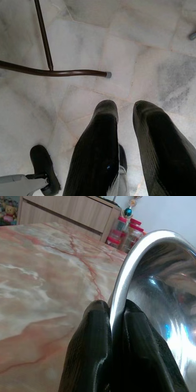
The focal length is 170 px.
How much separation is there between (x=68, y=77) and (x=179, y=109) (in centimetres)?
48.1

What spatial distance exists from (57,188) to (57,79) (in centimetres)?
43.8

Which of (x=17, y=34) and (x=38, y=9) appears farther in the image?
(x=17, y=34)

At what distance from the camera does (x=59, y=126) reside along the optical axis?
694 millimetres

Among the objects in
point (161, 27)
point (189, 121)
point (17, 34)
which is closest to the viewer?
point (189, 121)

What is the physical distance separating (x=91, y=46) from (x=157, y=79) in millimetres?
323

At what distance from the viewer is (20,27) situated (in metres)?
0.852

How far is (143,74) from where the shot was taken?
2.264 ft

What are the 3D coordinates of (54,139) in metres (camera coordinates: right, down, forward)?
(-0.181, 0.173, 0.685)

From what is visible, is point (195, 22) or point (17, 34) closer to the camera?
point (195, 22)

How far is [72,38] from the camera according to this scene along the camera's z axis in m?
0.768

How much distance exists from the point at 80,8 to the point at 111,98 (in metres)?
0.470

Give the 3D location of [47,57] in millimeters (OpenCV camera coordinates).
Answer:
(-187, -149, 613)

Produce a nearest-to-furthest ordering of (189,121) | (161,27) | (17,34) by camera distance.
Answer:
(189,121) → (161,27) → (17,34)

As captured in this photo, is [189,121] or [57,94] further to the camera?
[57,94]

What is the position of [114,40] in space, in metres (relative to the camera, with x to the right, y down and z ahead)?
(0.073, -0.260, 0.738)

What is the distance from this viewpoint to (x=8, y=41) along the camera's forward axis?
0.850m

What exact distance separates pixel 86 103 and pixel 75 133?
128 millimetres

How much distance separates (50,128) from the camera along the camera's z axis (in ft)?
2.285

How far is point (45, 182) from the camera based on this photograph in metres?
0.584

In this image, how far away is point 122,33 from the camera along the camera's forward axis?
0.739m

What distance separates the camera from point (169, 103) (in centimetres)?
65.3

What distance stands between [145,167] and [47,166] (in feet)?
2.103
